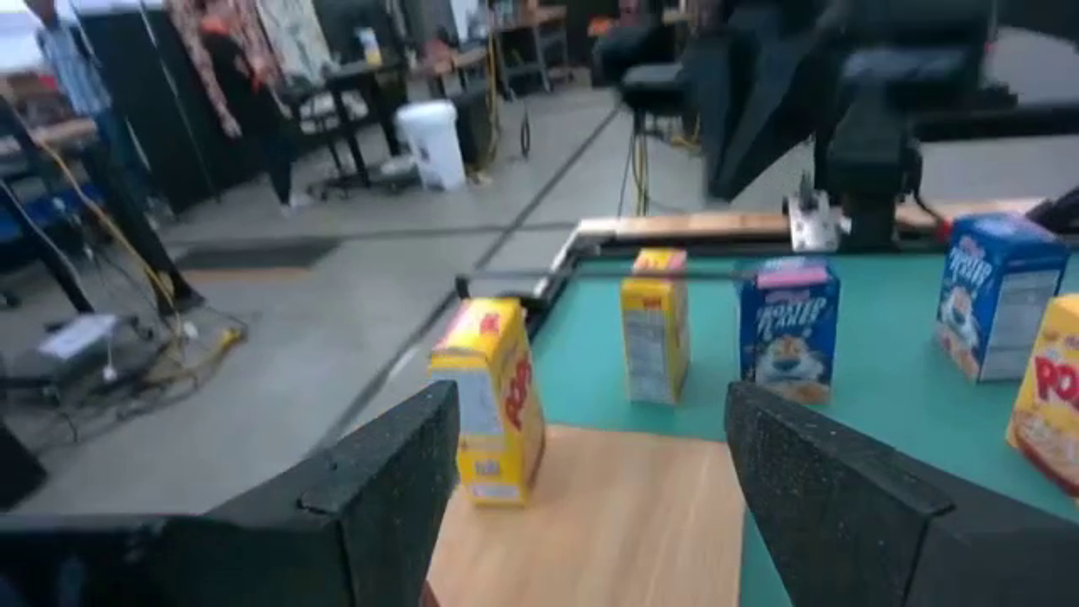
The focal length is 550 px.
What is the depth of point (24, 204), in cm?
262.0
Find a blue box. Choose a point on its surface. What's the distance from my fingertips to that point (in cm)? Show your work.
Where the fingertips would meet: at (594, 404), depth ≈ 11.0 cm
Blue box: at (788, 297), depth ≈ 41.4 cm
Ahead = object depth - fingertip depth = 41.4 - 11.0 = 30.4 cm
Right of the fingertips ≈ 17.5 cm
Down from the fingertips ≈ -2.7 cm
Distance = sqrt(ahead^2 + right^2 + down^2) = sqrt(30.4^2 + 17.5^2 + (-2.7)^2) = 35.2 cm
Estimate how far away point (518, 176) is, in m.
4.22
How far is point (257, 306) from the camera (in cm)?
301.8
